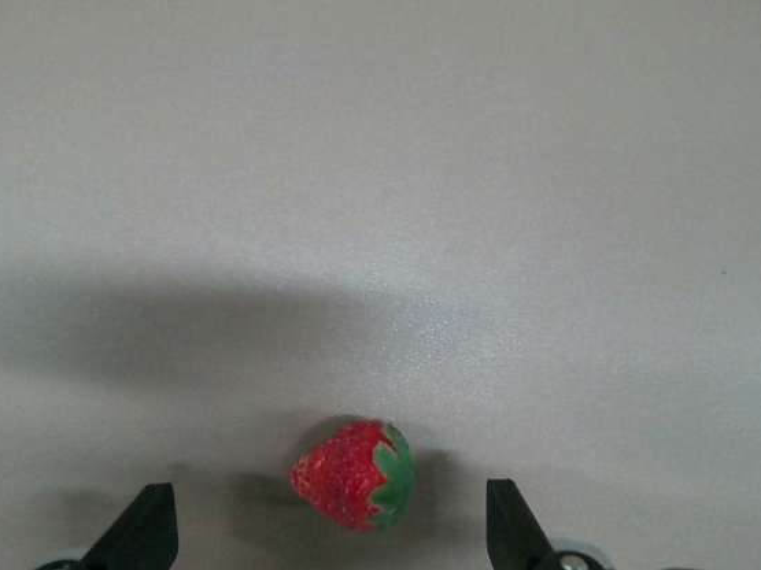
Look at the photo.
Could you estimate how far the red strawberry is from the fingertips of the gripper?

1.8 centimetres

